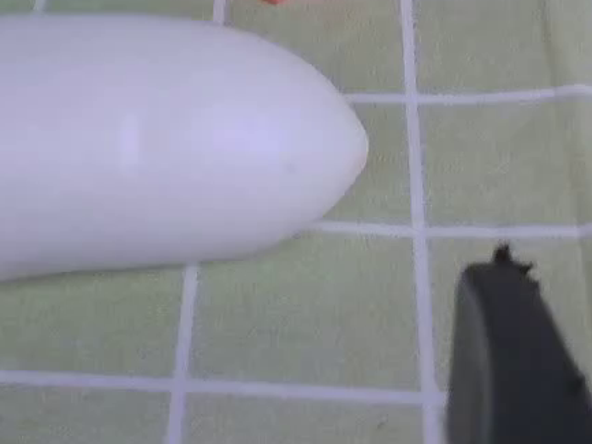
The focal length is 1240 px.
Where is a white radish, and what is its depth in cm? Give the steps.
Location: (12, 145)
Opposite edges: (36, 15), (64, 272)
Size in pixels = sqrt((64 - 36)^2 + (272 - 15)^2) = 259 px
True size ≈ 5.2 cm
Depth = focal length * true size / size in pixels = 1240 * 5.2 / 259 = 24.9 cm
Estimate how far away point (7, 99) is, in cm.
23.8
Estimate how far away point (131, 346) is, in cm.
25.1
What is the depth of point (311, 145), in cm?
24.6
